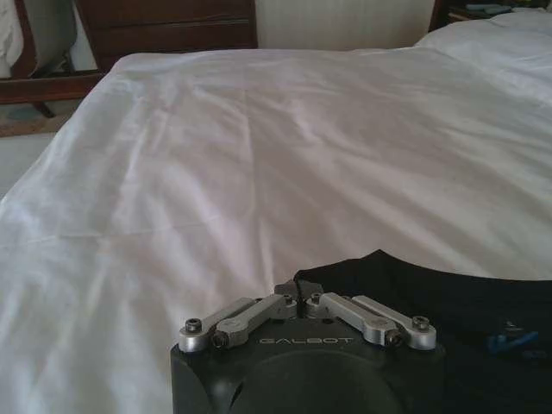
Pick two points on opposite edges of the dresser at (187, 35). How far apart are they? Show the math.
Physical size ≈ 112.4 cm
Edges: (88, 35), (256, 35)
Size in the image = 256 - 88 = 168 px
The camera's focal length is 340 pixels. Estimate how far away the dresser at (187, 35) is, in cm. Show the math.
Distance from the camera = focal length · physical size / size in the image = 340 · 112.4 / 168 = 227.5 cm
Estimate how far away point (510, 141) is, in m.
0.587
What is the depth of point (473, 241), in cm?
41.9
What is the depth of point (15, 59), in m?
2.055
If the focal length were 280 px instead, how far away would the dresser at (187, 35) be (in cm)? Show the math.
Distance from the camera = focal length · physical size / size in the image = 280 · 112.4 / 168 = 187.3 cm
